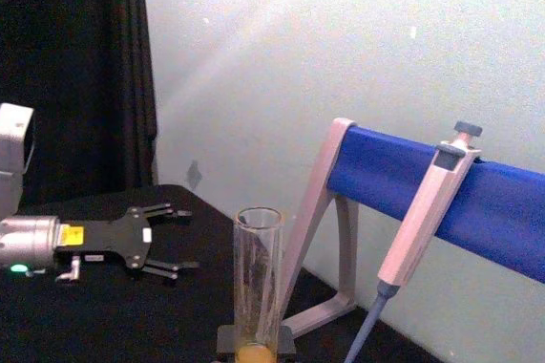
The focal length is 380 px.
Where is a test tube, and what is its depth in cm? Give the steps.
Position in the image: (253, 303)
Opposite edges: (234, 310), (279, 310)
Apparent span = 279 − 234 = 45 px
True span ≈ 1.6 cm
Distance = focal length × true span ÷ apparent span = 380 × 1.6 ÷ 45 = 13.5 cm
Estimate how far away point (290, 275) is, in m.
0.43
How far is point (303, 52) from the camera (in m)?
0.55
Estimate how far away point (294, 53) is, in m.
0.56
